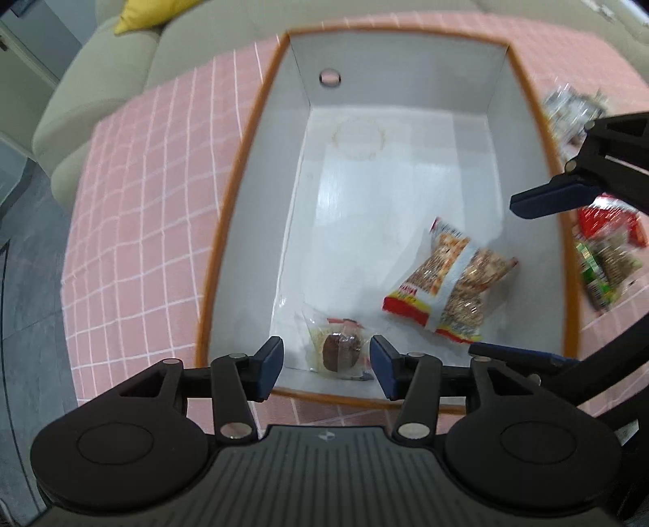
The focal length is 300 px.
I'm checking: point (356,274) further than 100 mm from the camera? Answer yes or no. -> Yes.
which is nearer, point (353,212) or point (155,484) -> Point (155,484) is nearer the lens.
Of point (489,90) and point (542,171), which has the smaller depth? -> Looks like point (542,171).
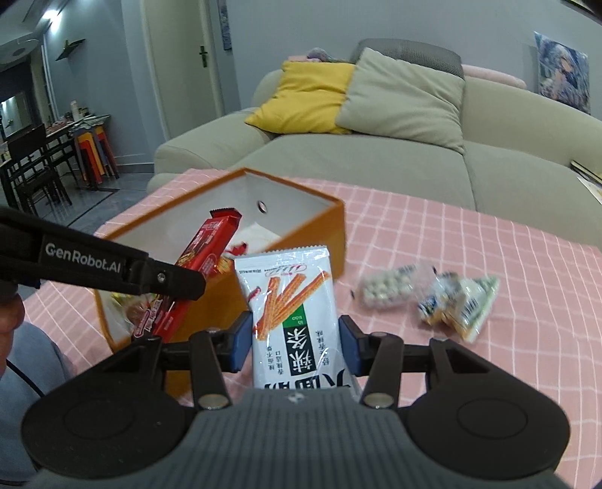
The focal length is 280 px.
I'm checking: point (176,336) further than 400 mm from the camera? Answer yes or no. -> No.
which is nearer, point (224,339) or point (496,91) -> Point (224,339) is nearer the lens.
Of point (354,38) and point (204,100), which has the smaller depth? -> Looks like point (354,38).
